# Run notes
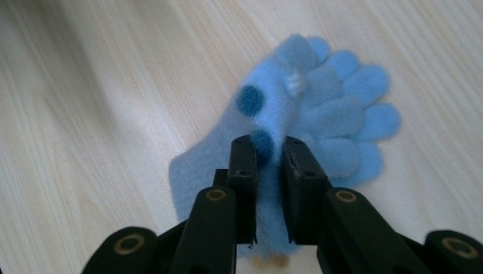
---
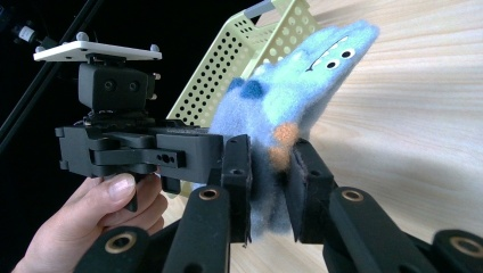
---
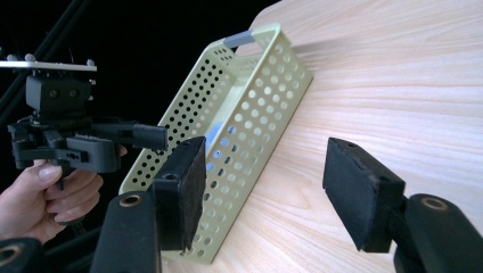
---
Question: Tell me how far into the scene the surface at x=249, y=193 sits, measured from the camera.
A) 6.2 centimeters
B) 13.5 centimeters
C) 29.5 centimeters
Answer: C)

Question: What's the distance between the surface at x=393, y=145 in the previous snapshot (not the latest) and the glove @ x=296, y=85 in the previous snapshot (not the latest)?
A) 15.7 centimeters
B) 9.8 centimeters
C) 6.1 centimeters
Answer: A)

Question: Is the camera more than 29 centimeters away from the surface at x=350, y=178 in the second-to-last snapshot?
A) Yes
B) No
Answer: B)

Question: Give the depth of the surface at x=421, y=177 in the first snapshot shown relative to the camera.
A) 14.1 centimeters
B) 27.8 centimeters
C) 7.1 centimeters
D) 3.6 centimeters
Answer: A)

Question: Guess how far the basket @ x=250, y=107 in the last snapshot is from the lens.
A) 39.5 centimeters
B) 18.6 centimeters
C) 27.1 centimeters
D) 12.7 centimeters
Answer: C)

